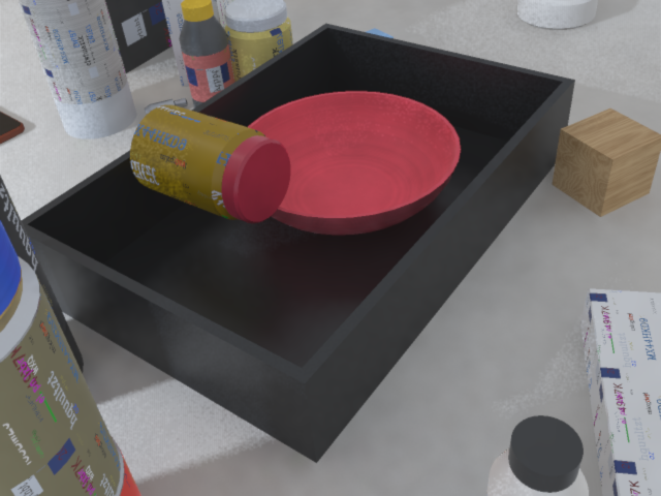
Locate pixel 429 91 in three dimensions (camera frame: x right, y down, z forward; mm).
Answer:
(95, -151, 691)

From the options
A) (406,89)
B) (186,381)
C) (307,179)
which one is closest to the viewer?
(186,381)

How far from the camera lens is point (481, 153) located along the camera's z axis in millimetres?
658

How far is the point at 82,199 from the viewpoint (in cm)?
53.8

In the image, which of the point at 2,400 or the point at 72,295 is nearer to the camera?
the point at 2,400

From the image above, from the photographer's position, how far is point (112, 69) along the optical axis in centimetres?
70.7

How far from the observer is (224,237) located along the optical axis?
0.59m

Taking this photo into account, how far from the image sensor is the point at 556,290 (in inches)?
20.56

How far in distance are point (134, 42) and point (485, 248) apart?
508 mm

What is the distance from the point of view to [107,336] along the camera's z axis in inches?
20.28

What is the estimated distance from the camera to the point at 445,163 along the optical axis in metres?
0.59

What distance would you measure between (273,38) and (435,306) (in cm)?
35.3

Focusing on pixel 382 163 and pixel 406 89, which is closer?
pixel 382 163

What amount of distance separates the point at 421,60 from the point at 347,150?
0.369 ft

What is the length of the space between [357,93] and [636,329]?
33.2 centimetres

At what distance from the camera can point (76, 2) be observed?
650 millimetres

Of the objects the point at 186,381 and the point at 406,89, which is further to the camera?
the point at 406,89

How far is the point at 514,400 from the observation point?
452mm

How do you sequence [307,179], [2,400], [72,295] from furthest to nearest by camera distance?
[307,179] → [72,295] → [2,400]

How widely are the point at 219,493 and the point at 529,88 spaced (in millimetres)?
424

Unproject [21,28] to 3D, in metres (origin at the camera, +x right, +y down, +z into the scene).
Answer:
(-0.419, -0.297, 0.970)

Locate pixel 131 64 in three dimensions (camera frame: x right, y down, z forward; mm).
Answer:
(-234, -216, 844)

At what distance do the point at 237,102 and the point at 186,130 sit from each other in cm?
14.6
